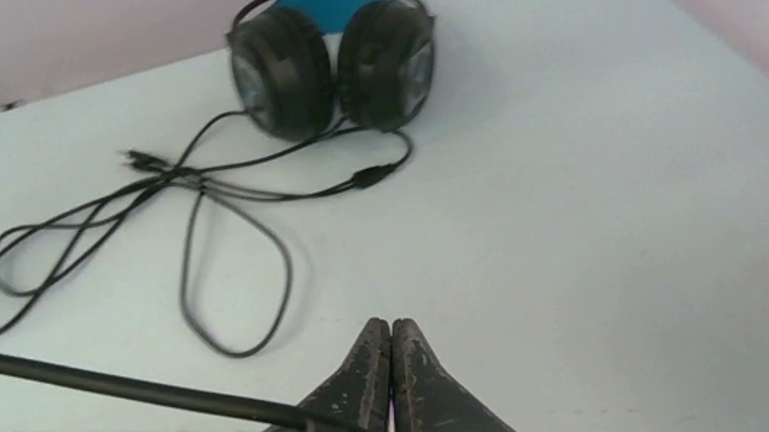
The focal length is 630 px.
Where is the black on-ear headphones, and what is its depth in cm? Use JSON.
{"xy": [291, 91], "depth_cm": 46.2}
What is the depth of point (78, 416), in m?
0.394
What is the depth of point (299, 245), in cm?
46.4
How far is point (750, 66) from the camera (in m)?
0.550
